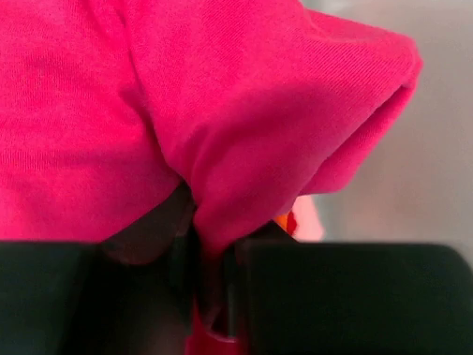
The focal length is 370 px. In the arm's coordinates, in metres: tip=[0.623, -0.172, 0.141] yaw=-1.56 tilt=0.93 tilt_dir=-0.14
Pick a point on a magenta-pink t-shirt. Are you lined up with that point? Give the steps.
Magenta-pink t-shirt: at (210, 277)
Going straight down, the gripper lands at: (213, 183)
Error right in the image ~ -0.009 m
Error up in the image ~ -0.021 m
Image right, in the arm's axes = (cos(yaw), sin(yaw)) = (cos(-1.56), sin(-1.56)) = (0.011, -1.000)
Image up, in the arm's axes = (-sin(yaw), cos(yaw)) = (1.000, 0.011)
Move = error right * image right + error up * image up = -0.009 * (0.011, -1.000) + (-0.021) * (1.000, 0.011) = (-0.021, 0.009) m
New position = tip + move = (0.623, -0.172) + (-0.021, 0.009) = (0.602, -0.163) m
Distance to move = sqrt((-0.021)**2 + 0.009**2) = 0.023 m
Lined up (within 0.02 m)? 0.023 >= 0.02, so no
